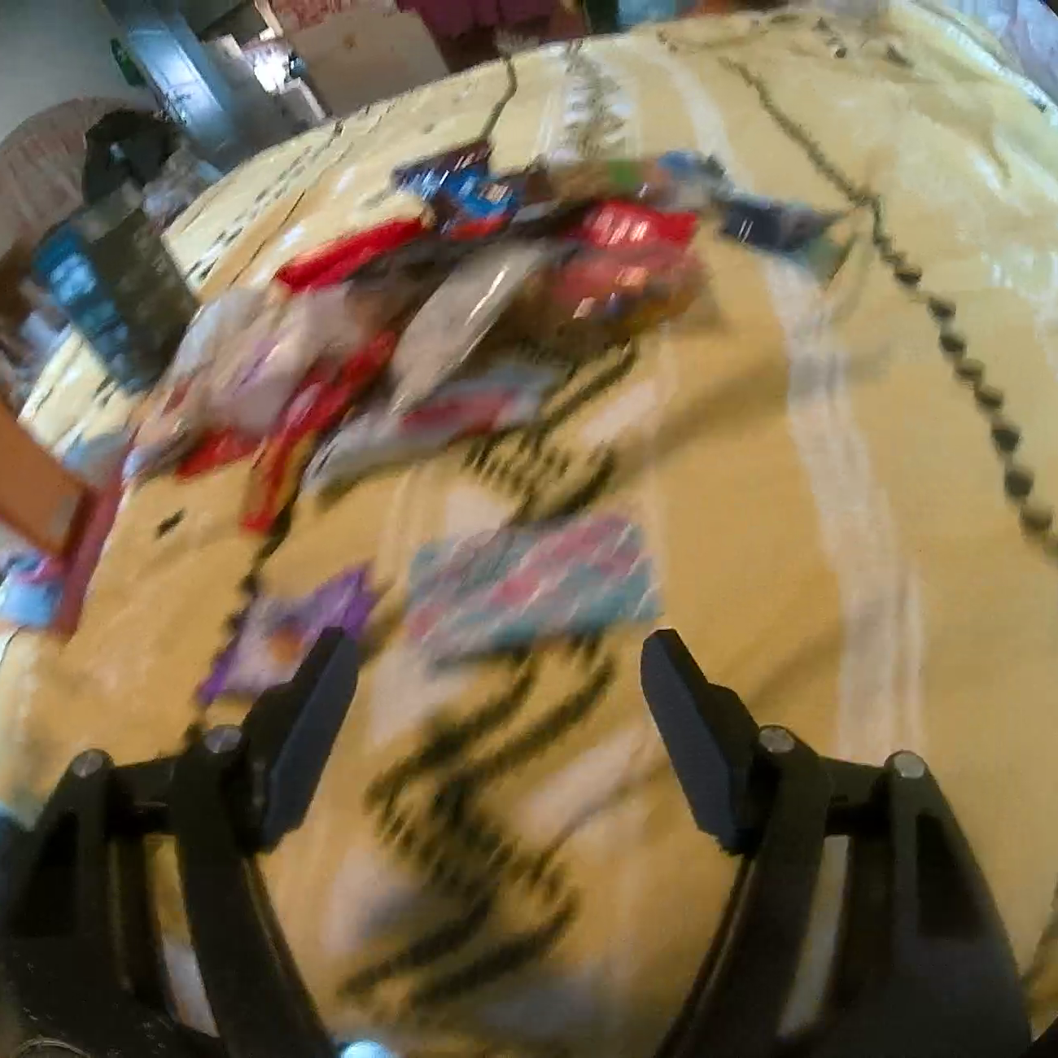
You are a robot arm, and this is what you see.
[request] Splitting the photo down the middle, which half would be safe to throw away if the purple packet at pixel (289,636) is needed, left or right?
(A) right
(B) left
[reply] A
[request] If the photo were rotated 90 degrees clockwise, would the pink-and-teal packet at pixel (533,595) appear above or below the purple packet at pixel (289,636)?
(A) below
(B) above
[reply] A
